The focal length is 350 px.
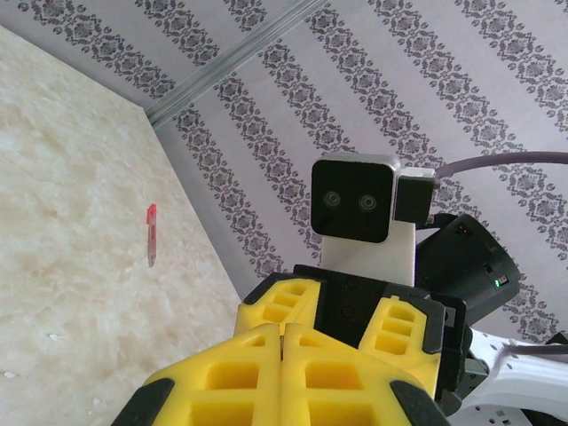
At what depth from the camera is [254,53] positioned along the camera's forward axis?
0.841m

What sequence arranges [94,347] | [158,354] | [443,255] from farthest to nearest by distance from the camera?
[158,354]
[94,347]
[443,255]

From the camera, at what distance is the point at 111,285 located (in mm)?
428

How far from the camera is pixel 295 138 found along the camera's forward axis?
802 millimetres

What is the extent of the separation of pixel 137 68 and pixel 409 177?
750 millimetres

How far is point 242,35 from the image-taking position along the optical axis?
2.666ft

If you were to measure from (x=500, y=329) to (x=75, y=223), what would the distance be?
0.752 m

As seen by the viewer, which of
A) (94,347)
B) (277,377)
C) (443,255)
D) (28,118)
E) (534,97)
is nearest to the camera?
(277,377)

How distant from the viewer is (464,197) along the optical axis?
69.9 cm

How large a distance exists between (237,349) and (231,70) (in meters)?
0.876

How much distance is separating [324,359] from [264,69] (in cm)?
85.4

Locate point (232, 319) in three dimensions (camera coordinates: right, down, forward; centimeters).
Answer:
(-8.6, 19.3, 65.5)

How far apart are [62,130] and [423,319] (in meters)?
0.559

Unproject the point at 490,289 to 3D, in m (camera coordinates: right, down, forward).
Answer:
(0.137, 0.048, 0.224)

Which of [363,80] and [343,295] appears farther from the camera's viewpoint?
[363,80]

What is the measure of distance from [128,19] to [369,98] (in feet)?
1.656

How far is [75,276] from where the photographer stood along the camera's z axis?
1.266 ft

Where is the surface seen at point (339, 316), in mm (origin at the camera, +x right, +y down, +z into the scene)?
(31, 51, 179)

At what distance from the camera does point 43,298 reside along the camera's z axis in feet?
1.106

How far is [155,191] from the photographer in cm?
67.0

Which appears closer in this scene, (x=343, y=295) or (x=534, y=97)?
(x=343, y=295)

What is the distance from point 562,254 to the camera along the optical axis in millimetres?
648

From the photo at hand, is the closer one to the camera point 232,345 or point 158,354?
point 232,345
